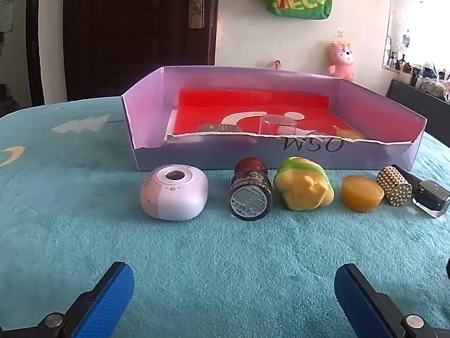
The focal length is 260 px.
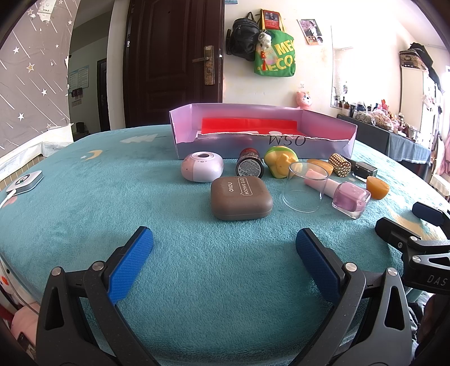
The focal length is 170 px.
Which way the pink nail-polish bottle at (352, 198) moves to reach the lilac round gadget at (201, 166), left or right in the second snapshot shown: left.
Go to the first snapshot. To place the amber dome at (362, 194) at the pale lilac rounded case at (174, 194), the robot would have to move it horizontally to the left in the image.
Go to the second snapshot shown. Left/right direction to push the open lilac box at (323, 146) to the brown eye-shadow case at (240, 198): left.
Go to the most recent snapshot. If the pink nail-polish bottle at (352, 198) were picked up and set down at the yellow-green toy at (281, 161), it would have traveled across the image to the left.
